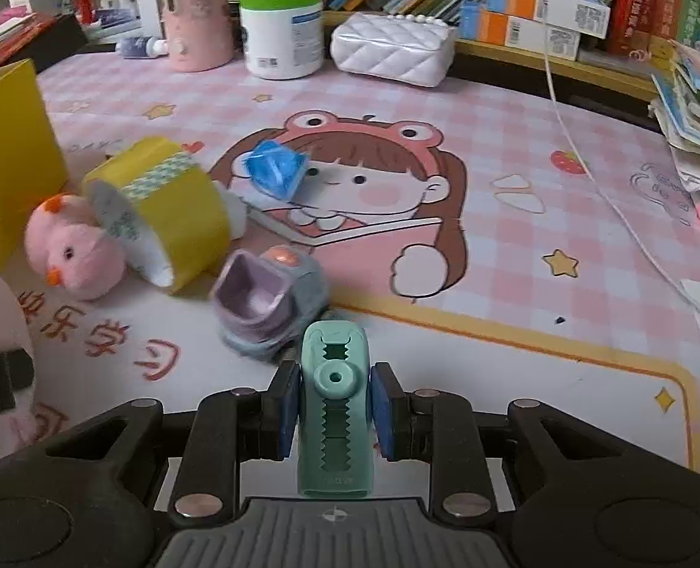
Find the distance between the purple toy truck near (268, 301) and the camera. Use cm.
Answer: 21.3 centimetres
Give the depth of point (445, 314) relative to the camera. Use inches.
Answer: 9.7 inches
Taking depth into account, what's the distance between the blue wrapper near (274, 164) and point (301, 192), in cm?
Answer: 2.8 centimetres
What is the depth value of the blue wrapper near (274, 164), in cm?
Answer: 30.8 centimetres
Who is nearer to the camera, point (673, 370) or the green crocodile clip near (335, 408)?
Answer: the green crocodile clip near (335, 408)
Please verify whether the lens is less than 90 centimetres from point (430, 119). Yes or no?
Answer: yes
